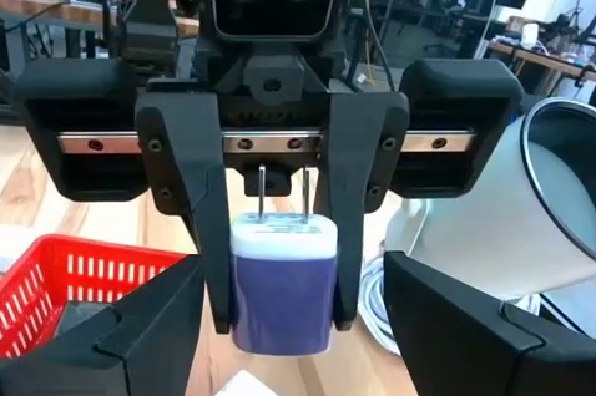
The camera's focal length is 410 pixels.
**Question:** open gripper how much for the plug adapter?
**Answer:** 0.026 meters

**Question:** Along whichever side is longest, how long is the plug adapter?
**Answer:** 0.038 meters

**Question:** distance from the red tray @ x=18, y=308 to the plug adapter @ x=284, y=284?
**Answer:** 0.213 meters

